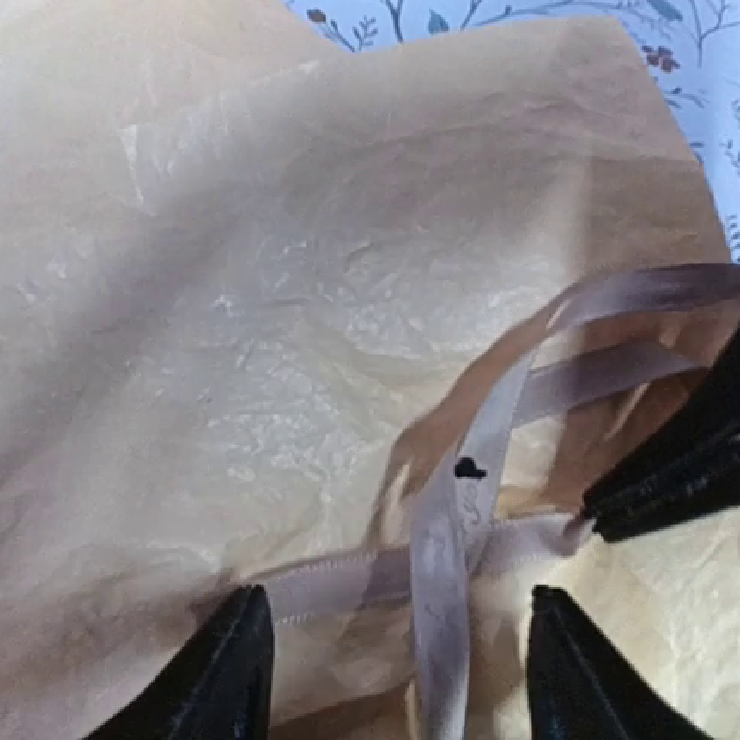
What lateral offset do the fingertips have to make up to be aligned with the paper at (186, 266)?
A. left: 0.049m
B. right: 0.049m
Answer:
A.
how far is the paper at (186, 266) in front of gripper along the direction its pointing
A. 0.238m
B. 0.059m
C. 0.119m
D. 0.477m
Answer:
B.
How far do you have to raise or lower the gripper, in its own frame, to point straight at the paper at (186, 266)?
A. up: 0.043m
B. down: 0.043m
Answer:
A.
